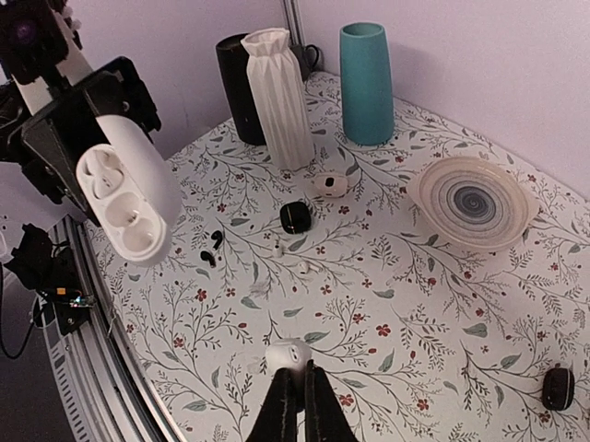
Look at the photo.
Prompt: If the teal cup were moved halfway toward the white ribbed vase, would it then be right of the white ribbed vase in the camera's view?
Response: yes

Prompt: Dragging the mouse pointer from the white ribbed vase to the teal cup in this image, which way would it move, right or left?
Response: right

